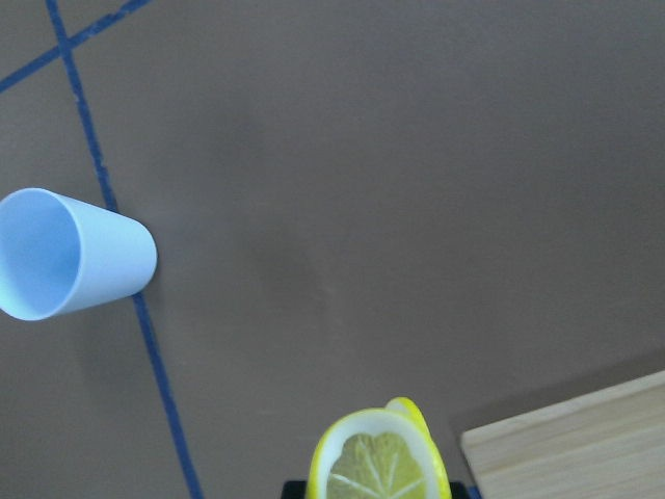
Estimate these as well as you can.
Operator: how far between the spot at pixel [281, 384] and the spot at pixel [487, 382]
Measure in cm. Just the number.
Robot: 13.3
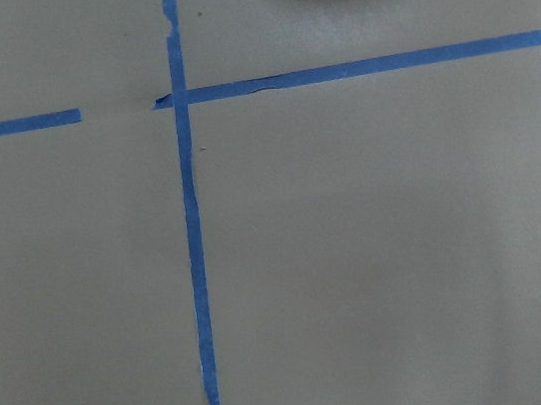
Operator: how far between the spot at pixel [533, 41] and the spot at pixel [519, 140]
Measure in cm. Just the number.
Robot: 6.5
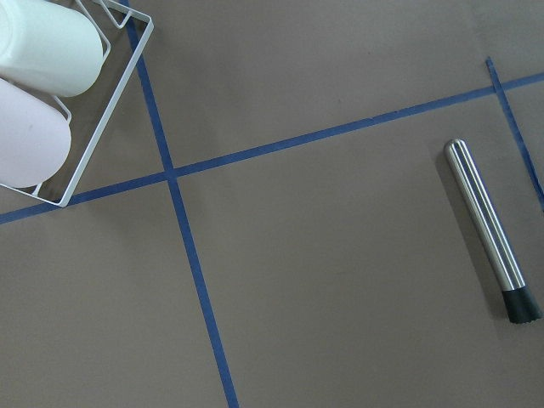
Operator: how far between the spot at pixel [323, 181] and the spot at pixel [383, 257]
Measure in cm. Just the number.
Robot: 10.7
